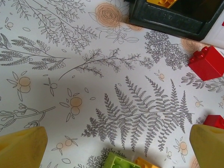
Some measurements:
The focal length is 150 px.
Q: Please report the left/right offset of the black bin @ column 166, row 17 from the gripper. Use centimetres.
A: Something like 6.4 centimetres right.
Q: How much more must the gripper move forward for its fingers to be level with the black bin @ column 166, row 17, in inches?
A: 5.3 inches in the pointing direction.
